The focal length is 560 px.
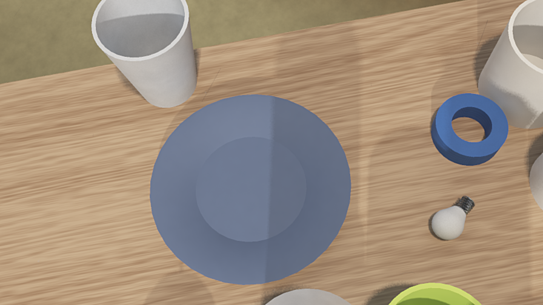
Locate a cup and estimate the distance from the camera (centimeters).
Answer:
(146, 37), 48.7 centimeters

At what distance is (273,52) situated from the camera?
20.31 inches

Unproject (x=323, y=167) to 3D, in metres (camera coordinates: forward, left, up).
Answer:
(0.457, -0.042, -0.013)

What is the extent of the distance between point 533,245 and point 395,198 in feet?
0.358

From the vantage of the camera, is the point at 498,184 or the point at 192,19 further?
the point at 192,19

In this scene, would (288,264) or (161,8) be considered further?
(161,8)

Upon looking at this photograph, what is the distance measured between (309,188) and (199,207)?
0.091 m

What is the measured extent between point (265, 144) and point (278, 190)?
4.3cm

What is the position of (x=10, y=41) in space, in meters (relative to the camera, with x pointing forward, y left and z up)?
(1.602, 0.743, 0.317)

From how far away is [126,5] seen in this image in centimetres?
45.1

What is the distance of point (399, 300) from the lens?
0.342m

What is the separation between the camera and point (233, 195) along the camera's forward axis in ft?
1.508

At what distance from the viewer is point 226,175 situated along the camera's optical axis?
1.532 ft

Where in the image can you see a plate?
[250,189]

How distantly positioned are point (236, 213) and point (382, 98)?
162mm

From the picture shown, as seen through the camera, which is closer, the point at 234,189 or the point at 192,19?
the point at 234,189

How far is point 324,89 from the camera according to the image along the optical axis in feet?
1.632

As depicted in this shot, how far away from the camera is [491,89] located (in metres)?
0.460

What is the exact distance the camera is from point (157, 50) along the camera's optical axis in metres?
0.504

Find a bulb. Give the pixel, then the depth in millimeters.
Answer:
(452, 219), 421 millimeters
